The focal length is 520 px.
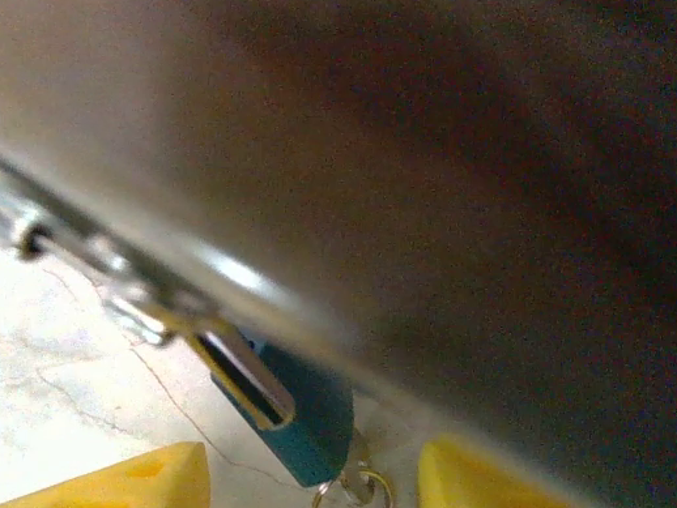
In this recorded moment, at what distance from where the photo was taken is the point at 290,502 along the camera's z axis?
95 mm

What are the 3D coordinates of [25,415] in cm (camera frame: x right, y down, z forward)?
(-6.5, 3.4, 10.0)

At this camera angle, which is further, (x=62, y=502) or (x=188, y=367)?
(x=188, y=367)

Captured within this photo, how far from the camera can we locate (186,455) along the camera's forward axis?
0.081m

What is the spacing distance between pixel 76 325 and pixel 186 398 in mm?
28

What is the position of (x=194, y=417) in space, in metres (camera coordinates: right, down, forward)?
(-0.028, 0.032, 0.098)

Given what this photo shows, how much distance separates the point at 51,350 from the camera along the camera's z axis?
3.99 inches

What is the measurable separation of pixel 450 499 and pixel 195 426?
0.168ft

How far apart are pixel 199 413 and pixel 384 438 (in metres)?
0.036

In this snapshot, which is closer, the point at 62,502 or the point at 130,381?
the point at 62,502

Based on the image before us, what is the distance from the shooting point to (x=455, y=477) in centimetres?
7.5

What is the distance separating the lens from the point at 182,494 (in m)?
0.072

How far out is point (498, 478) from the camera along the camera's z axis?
7.5cm

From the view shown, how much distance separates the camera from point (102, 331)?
3.98 inches

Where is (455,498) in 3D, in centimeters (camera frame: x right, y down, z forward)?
(1.6, 3.3, 7.0)

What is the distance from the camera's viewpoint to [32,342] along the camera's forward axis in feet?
0.335

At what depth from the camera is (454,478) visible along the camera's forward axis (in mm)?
75

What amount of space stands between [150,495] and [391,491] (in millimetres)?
45

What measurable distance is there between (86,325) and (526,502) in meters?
0.086

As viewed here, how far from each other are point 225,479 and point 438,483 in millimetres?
43
